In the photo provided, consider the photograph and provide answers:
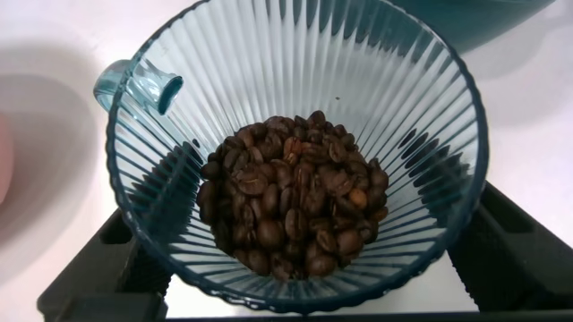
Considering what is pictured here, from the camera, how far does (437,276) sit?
144 mm

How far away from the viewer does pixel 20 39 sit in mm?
227

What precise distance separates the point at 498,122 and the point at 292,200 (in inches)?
6.00

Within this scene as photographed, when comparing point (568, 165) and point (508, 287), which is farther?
point (568, 165)

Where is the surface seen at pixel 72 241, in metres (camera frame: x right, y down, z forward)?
(-0.118, 0.046, 0.161)

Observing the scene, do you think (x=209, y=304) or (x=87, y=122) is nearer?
(x=209, y=304)

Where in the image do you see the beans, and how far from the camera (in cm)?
(291, 201), 10.4 cm

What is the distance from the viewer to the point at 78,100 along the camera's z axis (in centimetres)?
20.1

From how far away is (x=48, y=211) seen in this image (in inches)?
6.67

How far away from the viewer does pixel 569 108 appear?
17.8 centimetres

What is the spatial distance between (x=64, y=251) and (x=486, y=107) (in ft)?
0.869

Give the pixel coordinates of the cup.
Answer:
[422, 107]

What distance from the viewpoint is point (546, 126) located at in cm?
17.4

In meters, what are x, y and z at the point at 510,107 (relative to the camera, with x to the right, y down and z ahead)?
(0.144, -0.033, 0.180)

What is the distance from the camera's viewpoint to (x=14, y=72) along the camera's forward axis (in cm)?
21.3

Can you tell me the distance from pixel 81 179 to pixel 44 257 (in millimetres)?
46

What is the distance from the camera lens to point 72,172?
0.179m

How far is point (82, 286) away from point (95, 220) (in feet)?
0.384

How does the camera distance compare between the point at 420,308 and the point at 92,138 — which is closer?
the point at 420,308
